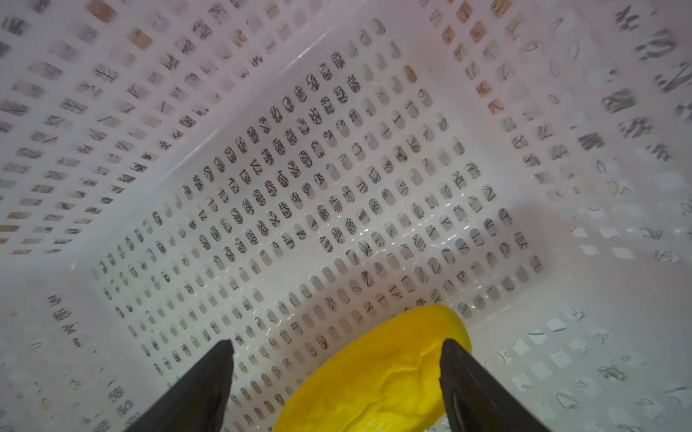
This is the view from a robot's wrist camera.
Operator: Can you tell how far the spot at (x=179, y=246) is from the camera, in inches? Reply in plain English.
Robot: Looking through the camera, the spot at (x=179, y=246) is about 6.9 inches away.
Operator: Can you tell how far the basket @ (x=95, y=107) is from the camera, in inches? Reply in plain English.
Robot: Looking through the camera, the basket @ (x=95, y=107) is about 4.4 inches away.
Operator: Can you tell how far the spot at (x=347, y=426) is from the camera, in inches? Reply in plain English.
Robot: Looking through the camera, the spot at (x=347, y=426) is about 4.7 inches away.
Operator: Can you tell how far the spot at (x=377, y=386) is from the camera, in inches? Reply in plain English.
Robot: Looking through the camera, the spot at (x=377, y=386) is about 4.7 inches away.
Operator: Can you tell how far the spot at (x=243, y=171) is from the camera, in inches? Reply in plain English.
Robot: Looking through the camera, the spot at (x=243, y=171) is about 6.6 inches away.
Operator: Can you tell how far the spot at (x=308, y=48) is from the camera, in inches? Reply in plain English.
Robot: Looking through the camera, the spot at (x=308, y=48) is about 6.0 inches away.
